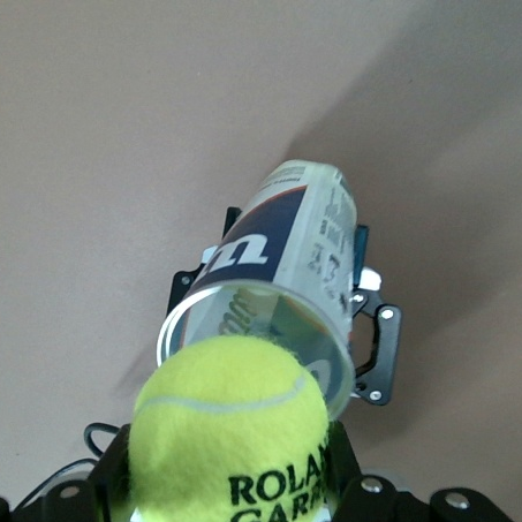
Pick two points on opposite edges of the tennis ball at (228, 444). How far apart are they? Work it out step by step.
Real span ~ 5.7 cm
Edges: (129, 444), (326, 444)
Span in the image = 326 - 129 = 197 px
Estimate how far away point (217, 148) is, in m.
0.34
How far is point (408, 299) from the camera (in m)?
0.38
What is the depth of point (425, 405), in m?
0.43
